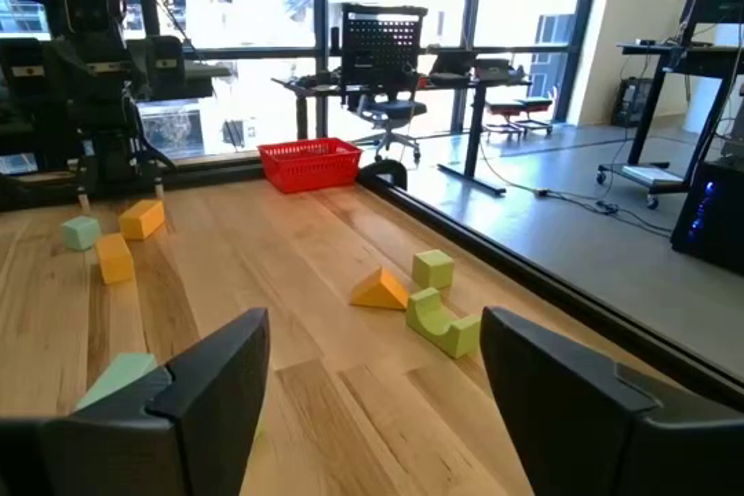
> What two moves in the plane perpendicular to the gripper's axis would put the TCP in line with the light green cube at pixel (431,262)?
Right by 84 millimeters, down by 114 millimeters.
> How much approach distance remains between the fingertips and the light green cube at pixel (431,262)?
320 millimeters.
